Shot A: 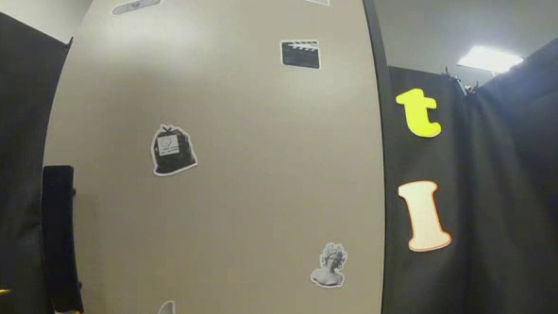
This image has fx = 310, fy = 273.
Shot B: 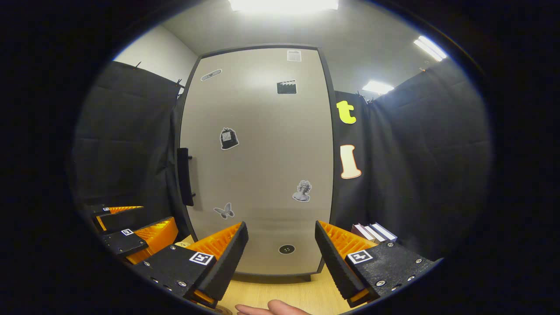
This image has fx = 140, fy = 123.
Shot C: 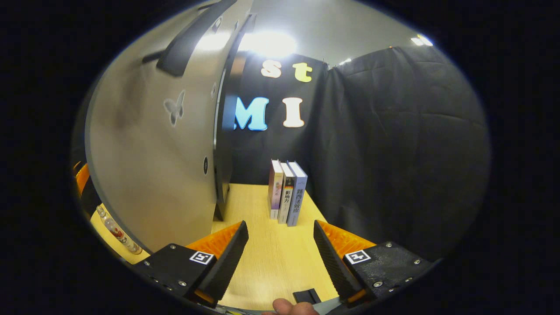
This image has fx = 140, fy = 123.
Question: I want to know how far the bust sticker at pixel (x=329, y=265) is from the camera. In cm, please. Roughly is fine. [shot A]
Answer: 25 centimeters

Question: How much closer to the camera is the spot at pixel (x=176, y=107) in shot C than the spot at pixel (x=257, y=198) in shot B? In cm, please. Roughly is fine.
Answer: 16 centimeters

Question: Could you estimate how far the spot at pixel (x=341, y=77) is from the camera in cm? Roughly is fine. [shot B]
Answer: 168 centimeters

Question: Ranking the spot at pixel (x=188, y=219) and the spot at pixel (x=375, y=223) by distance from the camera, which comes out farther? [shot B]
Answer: the spot at pixel (x=375, y=223)

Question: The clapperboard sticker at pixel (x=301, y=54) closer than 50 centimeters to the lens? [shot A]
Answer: yes

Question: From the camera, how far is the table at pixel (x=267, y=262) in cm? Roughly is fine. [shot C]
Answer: 33 centimeters

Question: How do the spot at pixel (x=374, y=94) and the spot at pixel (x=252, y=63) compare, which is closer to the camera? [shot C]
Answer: the spot at pixel (x=374, y=94)

